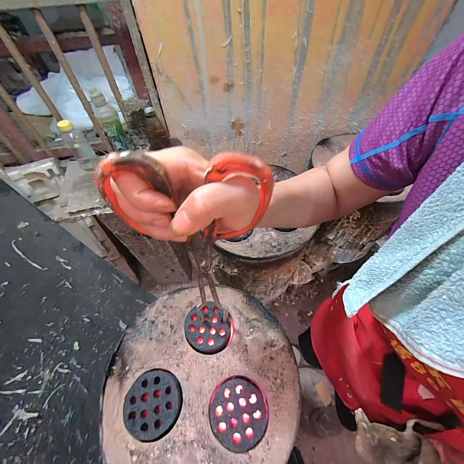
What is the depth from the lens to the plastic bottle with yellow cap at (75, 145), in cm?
76.6
